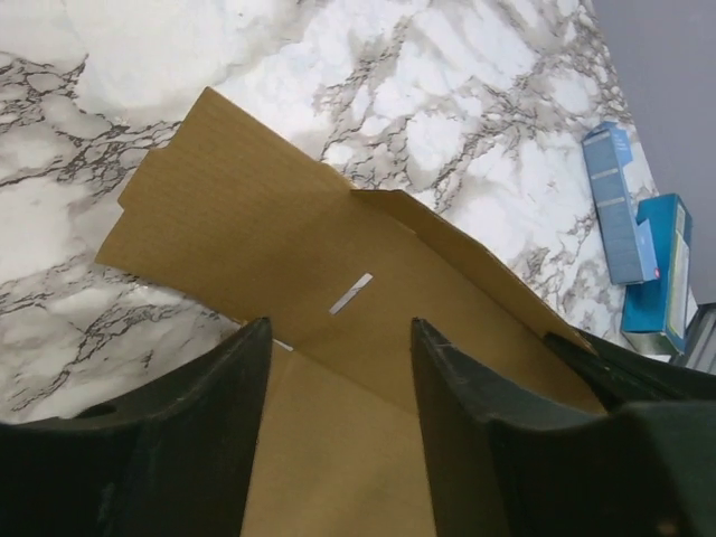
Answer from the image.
For the box at 608,151 to end up at the cardboard at 235,220, does it shift right or left?

left

Camera-relative depth: does the box at 608,151 move closer or farther to get to the cardboard at 235,220?

closer

